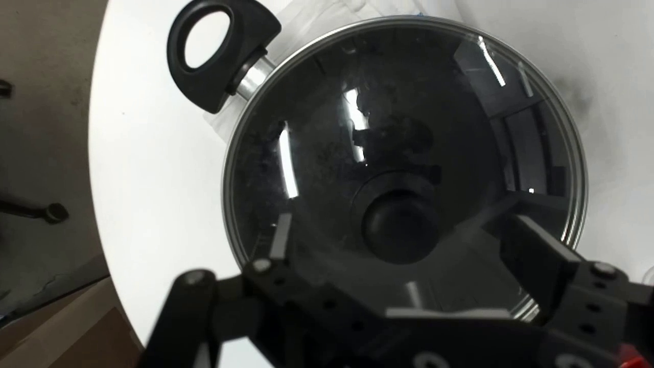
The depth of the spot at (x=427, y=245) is 210 mm.
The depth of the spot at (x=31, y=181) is 1125 mm.
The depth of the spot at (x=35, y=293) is 1216 mm.
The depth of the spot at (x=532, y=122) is 246 mm.
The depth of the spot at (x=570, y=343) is 78 mm.
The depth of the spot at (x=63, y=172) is 1112 mm.
